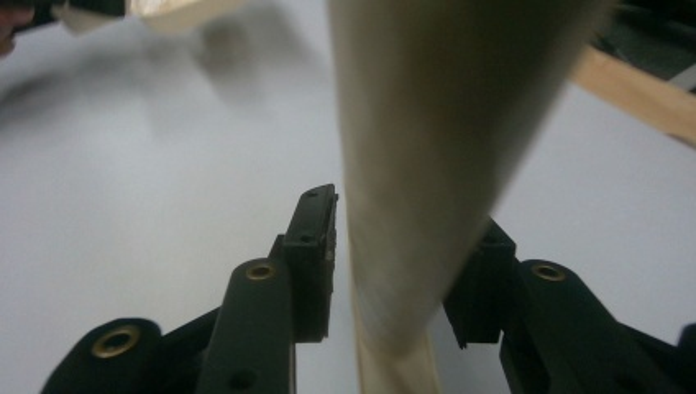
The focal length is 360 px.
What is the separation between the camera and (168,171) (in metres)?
0.286

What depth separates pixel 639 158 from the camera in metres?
0.273

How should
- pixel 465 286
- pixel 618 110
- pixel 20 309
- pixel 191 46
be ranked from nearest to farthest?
pixel 465 286, pixel 20 309, pixel 618 110, pixel 191 46

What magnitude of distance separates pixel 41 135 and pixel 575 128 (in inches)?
18.33

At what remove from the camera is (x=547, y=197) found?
25.6 cm

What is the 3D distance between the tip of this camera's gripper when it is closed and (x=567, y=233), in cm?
18.7

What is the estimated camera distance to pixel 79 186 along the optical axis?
0.282 meters

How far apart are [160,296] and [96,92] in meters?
0.247

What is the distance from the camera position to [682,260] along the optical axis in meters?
0.224

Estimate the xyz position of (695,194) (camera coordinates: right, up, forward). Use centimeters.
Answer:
(24.7, 0.1, 25.2)

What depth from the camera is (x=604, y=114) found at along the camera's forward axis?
30.3cm

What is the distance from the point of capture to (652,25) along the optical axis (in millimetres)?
1502

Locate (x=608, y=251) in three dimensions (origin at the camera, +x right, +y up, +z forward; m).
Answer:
(0.169, -0.036, 0.229)

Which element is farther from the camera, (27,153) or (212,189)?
(27,153)

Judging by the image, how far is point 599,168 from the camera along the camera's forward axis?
10.58 inches

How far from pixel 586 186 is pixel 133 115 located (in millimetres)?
386

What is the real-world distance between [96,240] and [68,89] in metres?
0.205

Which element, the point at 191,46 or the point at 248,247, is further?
the point at 191,46

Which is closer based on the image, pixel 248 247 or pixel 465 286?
pixel 465 286

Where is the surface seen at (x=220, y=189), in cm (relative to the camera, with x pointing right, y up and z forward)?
(-9.7, 0.5, 27.2)

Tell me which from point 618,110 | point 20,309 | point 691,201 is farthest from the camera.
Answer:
point 618,110

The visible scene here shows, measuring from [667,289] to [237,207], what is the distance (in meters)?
0.281

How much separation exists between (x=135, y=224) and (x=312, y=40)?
25.8 cm

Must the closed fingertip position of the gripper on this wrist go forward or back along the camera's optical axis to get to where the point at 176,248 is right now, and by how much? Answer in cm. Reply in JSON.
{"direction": "forward", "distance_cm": 13.2}

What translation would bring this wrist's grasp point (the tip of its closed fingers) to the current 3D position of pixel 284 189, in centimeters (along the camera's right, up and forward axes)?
(-5.6, 1.2, 15.6)

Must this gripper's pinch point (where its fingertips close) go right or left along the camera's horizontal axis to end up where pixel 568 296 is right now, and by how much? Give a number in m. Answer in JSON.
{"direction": "right", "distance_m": 0.030}

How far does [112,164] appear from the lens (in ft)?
0.962
